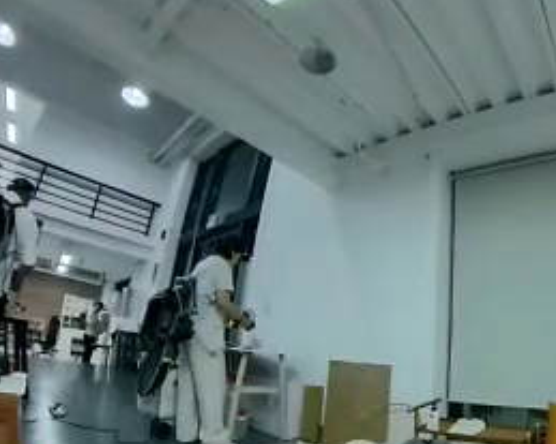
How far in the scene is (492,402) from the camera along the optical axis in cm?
156.2

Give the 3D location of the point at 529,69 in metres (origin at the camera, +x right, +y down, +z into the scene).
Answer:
(1.492, -1.105, 1.648)

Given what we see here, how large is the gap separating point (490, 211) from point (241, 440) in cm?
268.8

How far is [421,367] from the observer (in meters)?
1.89

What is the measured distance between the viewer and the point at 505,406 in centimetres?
149.0

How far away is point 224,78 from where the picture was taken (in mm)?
2546

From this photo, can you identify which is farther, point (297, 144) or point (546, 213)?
point (297, 144)

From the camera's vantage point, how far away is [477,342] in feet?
5.94

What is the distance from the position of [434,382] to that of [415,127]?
2.04 metres

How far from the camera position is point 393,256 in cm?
241.9

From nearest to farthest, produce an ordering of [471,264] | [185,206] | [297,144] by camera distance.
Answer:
[471,264], [297,144], [185,206]

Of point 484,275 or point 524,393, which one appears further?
point 484,275

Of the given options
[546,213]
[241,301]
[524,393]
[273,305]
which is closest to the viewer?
[524,393]

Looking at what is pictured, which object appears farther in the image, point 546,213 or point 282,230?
point 282,230

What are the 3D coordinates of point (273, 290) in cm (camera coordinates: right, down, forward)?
(-6.3, 71.2, 352.4)

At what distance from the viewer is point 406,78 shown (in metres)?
2.12

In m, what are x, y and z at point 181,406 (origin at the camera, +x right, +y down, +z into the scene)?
(-0.810, 1.311, 2.357)

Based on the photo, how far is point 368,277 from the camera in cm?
255.2

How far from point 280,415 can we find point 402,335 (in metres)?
1.34

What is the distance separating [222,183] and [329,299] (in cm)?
377.0

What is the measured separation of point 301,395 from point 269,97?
8.131 ft

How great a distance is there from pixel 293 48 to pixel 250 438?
291.9 cm

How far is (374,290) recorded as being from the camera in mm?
2453
